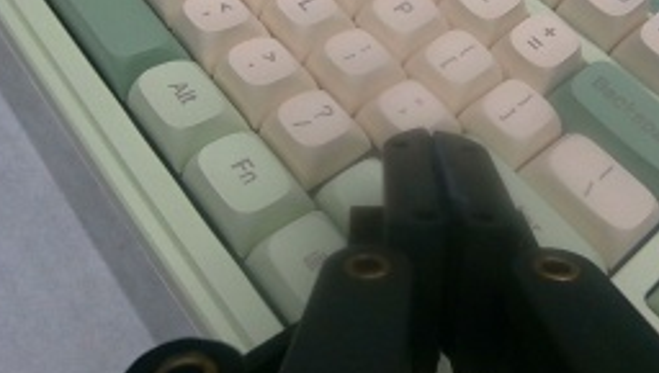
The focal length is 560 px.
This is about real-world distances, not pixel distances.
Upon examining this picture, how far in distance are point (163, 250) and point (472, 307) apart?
0.063 meters

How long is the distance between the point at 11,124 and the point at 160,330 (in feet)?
0.221

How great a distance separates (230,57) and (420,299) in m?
0.072

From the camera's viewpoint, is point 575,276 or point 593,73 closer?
point 575,276

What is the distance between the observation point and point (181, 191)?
11.6 cm

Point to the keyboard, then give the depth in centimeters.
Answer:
[353,11], 13.7 centimeters

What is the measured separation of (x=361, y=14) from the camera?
0.448 feet

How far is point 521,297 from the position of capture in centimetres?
6.6

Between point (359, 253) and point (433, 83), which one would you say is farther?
point (433, 83)

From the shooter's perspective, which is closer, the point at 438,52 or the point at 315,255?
the point at 315,255

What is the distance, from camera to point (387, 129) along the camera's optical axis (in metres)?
0.118

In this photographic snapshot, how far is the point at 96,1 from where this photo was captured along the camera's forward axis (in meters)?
0.131

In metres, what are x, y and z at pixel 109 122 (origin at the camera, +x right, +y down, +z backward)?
(-0.046, -0.014, -0.123)

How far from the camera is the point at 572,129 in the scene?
0.120 metres

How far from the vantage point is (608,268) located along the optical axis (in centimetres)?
10.8

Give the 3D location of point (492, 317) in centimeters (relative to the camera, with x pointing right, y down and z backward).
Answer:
(2.2, 1.8, -7.4)

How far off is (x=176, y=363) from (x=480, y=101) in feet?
0.284

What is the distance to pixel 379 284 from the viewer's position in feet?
0.224
